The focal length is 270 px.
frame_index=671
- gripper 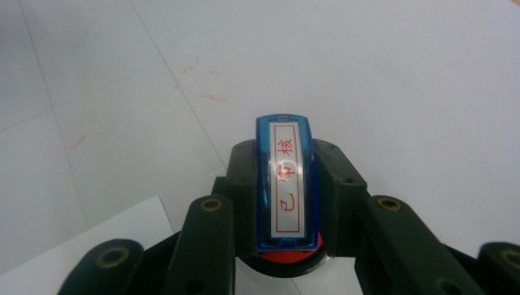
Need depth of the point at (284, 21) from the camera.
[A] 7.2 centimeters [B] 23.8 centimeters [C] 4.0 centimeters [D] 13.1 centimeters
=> B
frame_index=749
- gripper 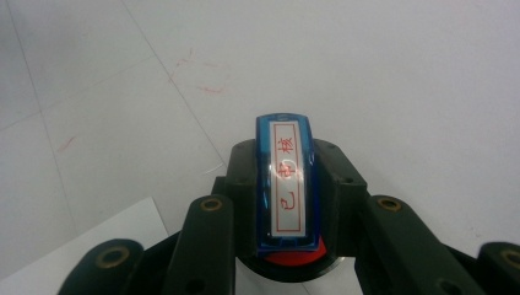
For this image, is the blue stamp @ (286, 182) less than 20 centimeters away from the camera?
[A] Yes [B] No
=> A
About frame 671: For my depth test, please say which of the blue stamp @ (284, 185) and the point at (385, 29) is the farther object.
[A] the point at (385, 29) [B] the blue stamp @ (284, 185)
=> A
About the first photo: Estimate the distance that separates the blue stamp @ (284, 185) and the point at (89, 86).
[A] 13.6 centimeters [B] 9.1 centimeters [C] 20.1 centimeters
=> C
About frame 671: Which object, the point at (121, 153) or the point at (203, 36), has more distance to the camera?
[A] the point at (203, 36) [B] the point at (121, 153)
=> A
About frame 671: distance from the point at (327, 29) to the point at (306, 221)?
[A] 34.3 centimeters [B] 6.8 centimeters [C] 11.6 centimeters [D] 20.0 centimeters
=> D
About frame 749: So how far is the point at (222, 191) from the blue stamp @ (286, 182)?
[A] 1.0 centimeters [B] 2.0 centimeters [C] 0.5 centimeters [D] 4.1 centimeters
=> B
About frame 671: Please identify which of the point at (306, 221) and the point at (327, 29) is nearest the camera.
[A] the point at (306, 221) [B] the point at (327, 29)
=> A
